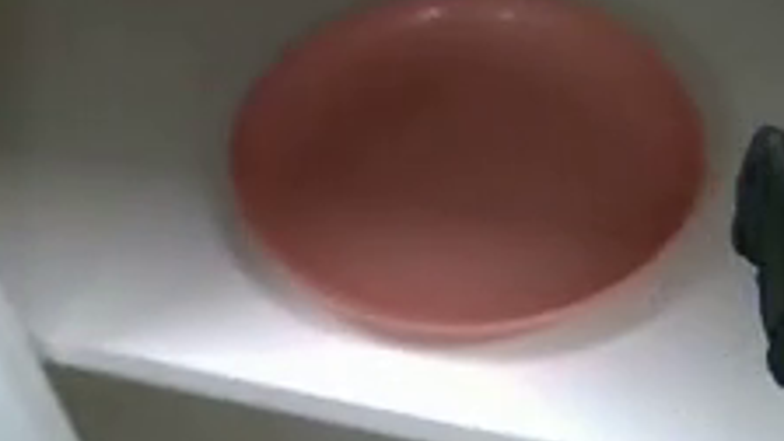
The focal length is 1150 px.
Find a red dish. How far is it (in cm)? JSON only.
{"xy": [470, 166], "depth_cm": 42.9}
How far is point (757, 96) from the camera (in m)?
0.424
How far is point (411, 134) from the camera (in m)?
0.444
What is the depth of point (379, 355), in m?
0.394
